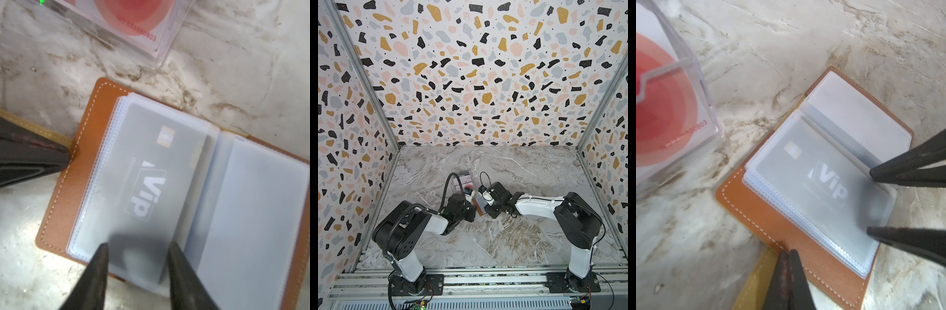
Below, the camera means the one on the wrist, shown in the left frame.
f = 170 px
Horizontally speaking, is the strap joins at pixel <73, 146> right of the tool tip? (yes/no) no
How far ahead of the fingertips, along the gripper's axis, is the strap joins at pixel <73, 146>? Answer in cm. 3.6 centimeters
